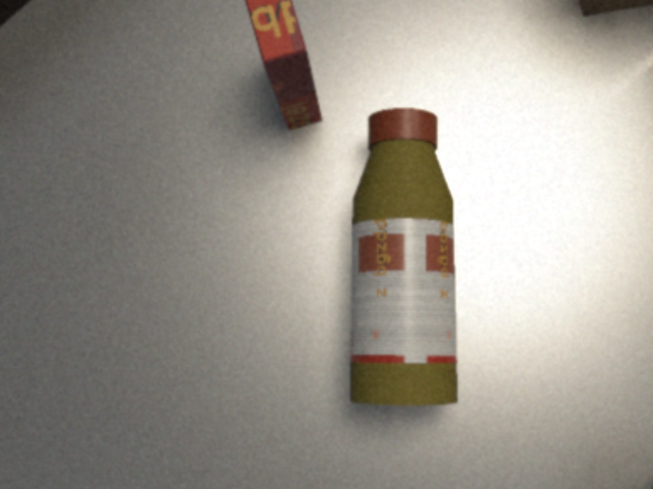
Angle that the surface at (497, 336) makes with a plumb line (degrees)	90°
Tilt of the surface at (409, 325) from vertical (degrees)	86°
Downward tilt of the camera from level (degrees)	81°
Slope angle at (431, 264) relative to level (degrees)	29°
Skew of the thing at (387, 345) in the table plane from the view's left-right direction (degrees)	89°
